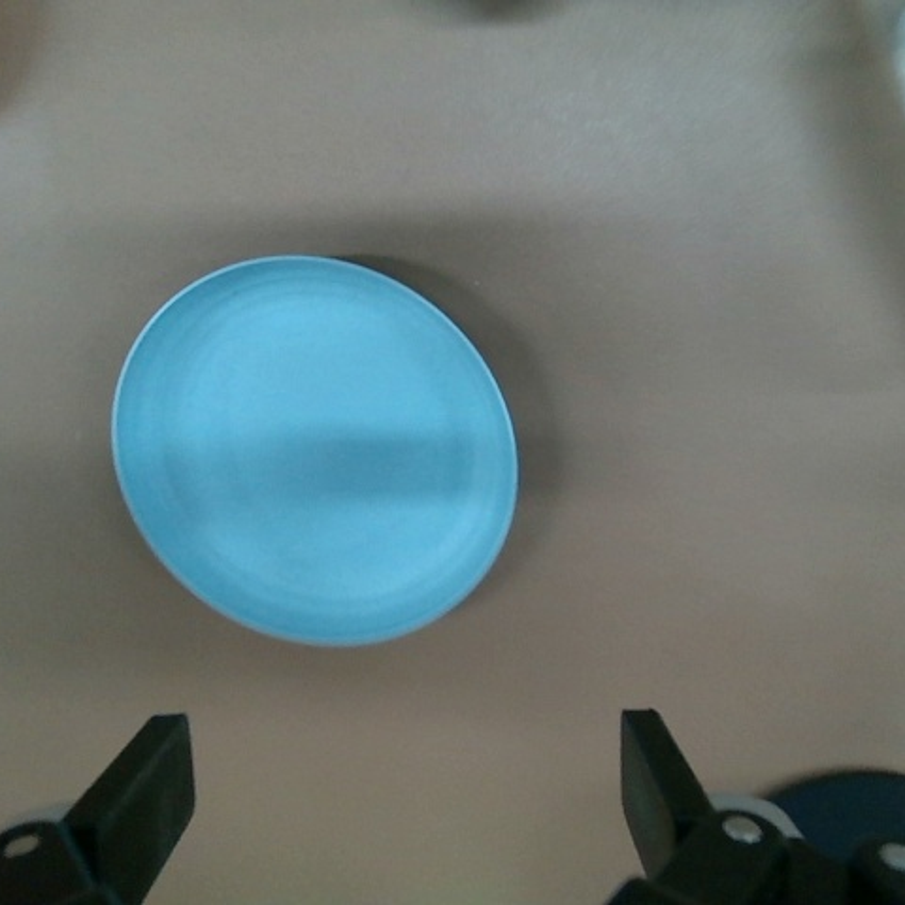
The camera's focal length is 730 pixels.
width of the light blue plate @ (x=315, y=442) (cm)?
20.0 cm.
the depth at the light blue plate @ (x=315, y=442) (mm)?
366 mm.
